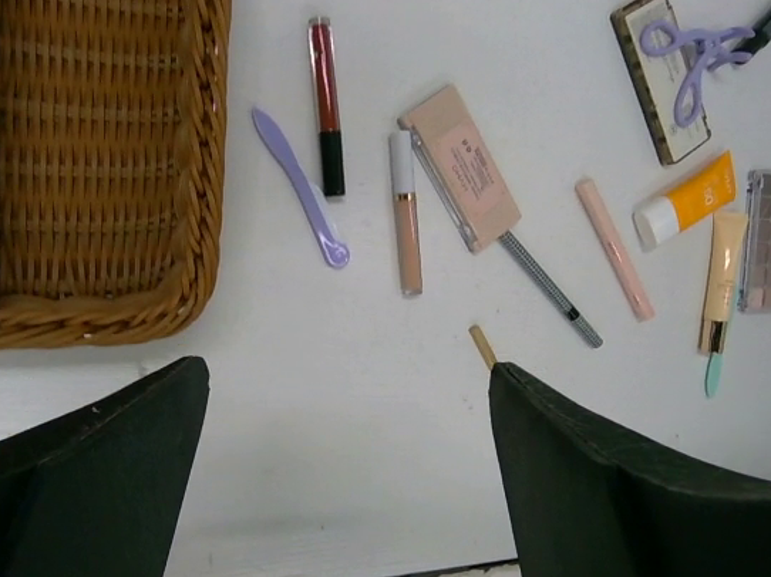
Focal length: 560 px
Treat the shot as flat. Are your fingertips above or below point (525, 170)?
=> The fingertips appear below point (525, 170) in the shot.
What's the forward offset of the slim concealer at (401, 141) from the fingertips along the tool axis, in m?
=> Roughly 0.218 m.
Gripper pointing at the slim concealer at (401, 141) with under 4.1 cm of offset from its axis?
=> No
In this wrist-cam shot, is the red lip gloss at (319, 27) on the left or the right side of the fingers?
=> Looks like left.
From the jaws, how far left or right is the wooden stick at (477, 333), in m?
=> Estimate: 0.083 m right.
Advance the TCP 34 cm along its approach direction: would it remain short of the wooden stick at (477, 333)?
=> No
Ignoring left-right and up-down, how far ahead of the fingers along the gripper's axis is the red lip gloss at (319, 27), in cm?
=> 25.0 cm more.
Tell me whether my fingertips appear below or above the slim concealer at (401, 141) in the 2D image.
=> In the 2D image, the fingertips are below the slim concealer at (401, 141).
